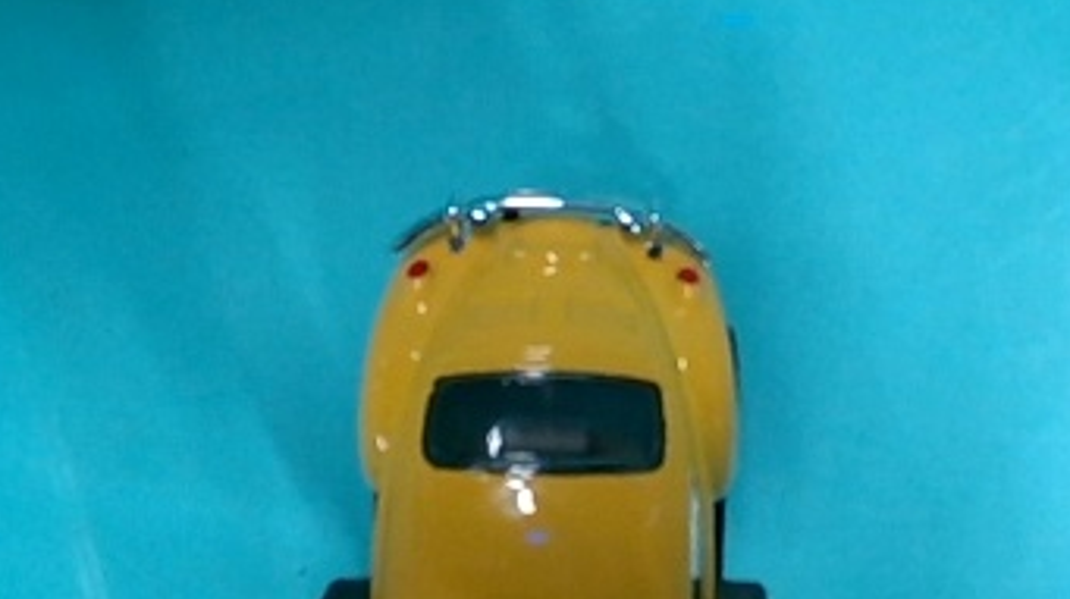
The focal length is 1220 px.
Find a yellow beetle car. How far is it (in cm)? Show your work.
Position in the image: (550, 362)
Endpoints: (376, 574), (718, 578)
Apparent size = √((718 - 376)² + (578 - 574)²) = 342 px
True size ≈ 4.0 cm
Depth = focal length × true size / apparent size = 1220 × 4.0 / 342 = 14.3 cm
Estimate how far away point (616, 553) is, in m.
0.137
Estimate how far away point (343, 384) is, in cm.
18.4
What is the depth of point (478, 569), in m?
0.138
